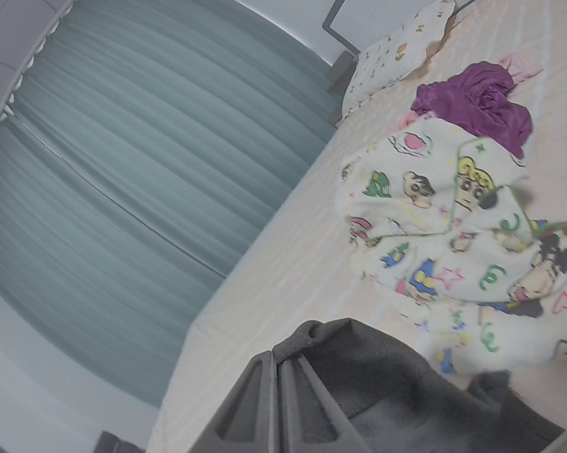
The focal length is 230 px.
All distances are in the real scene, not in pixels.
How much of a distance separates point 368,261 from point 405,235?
5.9 centimetres

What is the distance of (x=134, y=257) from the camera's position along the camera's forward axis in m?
1.434

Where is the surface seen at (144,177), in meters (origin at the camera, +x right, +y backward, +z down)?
(-0.930, -1.368, -0.334)

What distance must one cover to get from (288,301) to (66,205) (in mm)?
1817

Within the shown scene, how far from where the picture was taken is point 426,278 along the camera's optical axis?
0.180 meters

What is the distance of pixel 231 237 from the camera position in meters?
1.535

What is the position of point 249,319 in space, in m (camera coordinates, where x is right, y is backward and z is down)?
(-0.090, -0.588, 0.251)

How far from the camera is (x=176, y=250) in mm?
1481

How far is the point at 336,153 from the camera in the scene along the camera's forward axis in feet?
3.023

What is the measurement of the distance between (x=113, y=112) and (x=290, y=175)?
4.354 ft

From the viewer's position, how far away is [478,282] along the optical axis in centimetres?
13.2

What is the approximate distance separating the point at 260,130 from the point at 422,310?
1483 mm

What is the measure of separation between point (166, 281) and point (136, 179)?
0.743 meters

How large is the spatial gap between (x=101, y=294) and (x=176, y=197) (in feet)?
3.238

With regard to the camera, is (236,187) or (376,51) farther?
(236,187)

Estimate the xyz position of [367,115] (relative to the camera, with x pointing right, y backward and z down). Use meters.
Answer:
(0.337, -0.845, -0.444)

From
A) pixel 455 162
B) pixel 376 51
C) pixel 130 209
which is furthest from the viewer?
pixel 130 209

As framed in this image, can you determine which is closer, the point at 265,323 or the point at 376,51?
the point at 265,323

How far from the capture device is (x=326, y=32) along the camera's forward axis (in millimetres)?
1187

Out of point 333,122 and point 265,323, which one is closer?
point 265,323

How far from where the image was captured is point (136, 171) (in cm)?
135.1

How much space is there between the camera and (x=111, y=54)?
45.73 inches

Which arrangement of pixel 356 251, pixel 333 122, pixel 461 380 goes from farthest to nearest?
pixel 333 122
pixel 356 251
pixel 461 380
